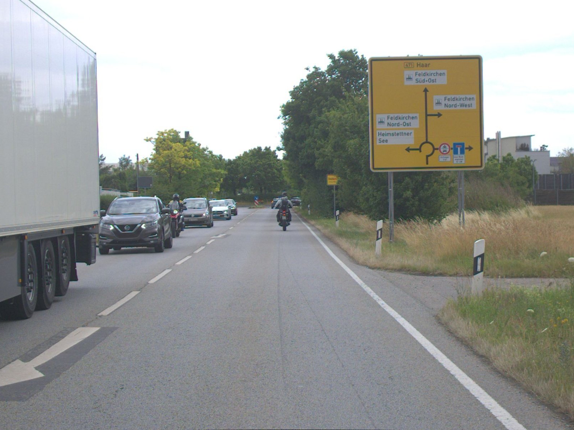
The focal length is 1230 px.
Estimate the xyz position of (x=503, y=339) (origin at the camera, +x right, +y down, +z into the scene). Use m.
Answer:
(2.11, 1.20, 11.93)

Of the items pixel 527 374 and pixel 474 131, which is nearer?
pixel 527 374

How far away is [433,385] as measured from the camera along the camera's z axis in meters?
9.80

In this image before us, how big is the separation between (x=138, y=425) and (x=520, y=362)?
376cm

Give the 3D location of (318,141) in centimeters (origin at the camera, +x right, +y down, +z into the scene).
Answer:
(206, -475, 7972)

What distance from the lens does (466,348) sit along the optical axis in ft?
40.4

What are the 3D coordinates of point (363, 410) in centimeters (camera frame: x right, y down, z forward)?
(54, 137, 868)

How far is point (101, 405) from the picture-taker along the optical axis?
8.94m

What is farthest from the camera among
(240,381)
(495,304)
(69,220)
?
(69,220)

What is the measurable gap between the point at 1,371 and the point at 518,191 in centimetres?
6597

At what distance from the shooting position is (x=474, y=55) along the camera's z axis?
37.7 m

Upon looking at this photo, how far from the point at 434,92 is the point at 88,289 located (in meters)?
19.9

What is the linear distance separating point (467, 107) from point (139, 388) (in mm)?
29174

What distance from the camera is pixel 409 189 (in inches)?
1675

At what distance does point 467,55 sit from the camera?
3763cm

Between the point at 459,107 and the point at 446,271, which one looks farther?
the point at 459,107

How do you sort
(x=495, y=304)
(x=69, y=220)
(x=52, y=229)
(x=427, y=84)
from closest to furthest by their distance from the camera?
(x=495, y=304), (x=52, y=229), (x=69, y=220), (x=427, y=84)

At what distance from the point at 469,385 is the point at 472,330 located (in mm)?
3578

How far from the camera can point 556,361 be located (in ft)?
32.9

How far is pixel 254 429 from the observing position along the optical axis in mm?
7983

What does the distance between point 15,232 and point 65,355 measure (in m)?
2.56

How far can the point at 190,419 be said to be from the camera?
8.32 metres

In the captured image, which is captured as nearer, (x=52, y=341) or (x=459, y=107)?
(x=52, y=341)
